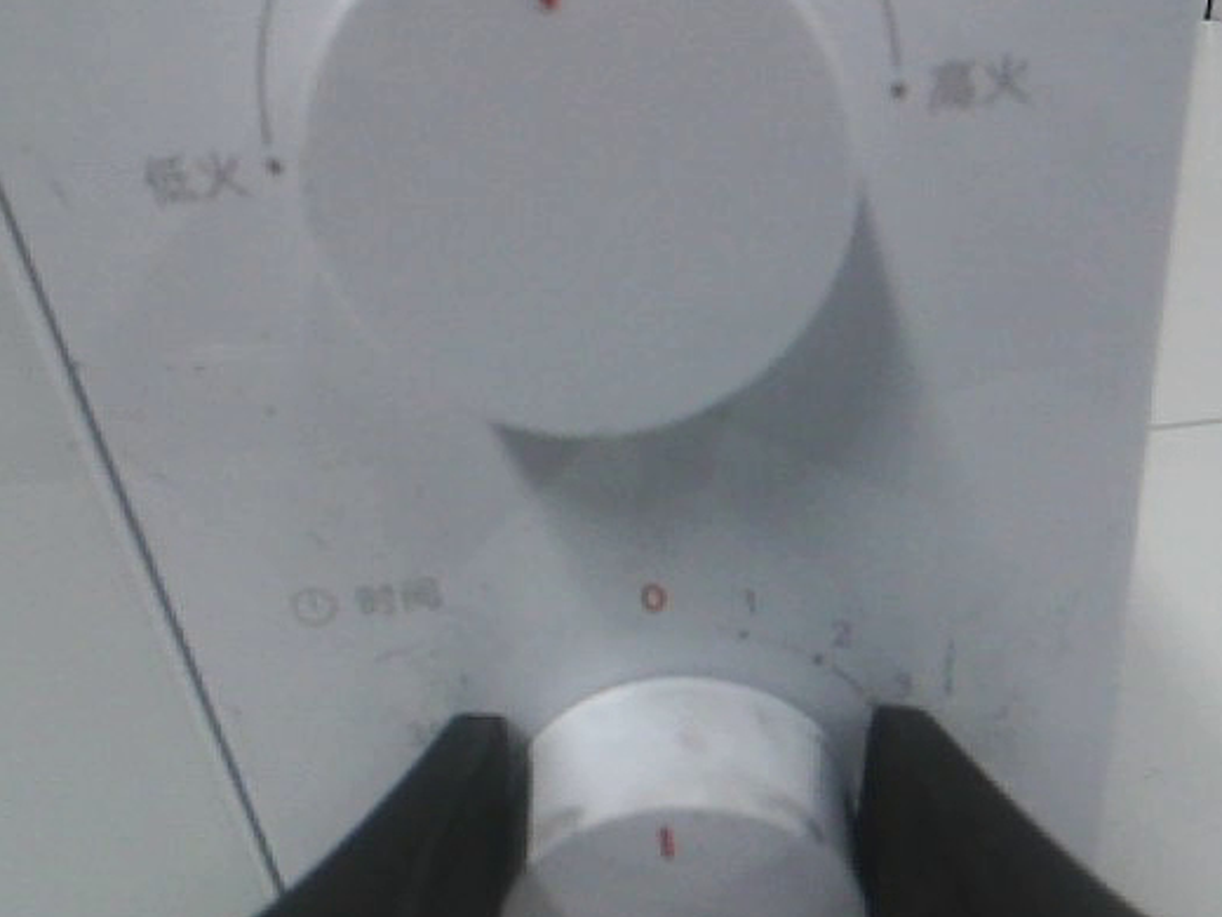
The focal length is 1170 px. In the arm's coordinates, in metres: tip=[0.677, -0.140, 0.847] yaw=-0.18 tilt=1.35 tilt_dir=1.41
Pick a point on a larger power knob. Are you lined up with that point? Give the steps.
Larger power knob: pixel (576, 196)
Spot straight below the gripper: (676, 794)
Offset right in the picture ~ -0.002 m
Offset up in the picture ~ -0.007 m, ignoring height (the point only appears above the landing spot because of the viewpoint)
Picture right, in the arm's axes = (cos(yaw), sin(yaw)) = (cos(-0.18), sin(-0.18)) = (0.984, -0.179)
Picture up, in the arm's axes = (-sin(yaw), cos(yaw)) = (0.179, 0.984)
Move = offset right * picture right + offset up * picture up = -0.002 * (0.984, -0.179) + (-0.007) * (0.179, 0.984) = (-0.003, -0.007) m
Target = tip + move = (0.677, -0.140) + (-0.003, -0.007) = (0.674, -0.147) m
Distance to move = sqrt((-0.003)**2 + (-0.007)**2) = 0.008 m
Lined up (within 0.02 m)? 0.008 < 0.02, so yes
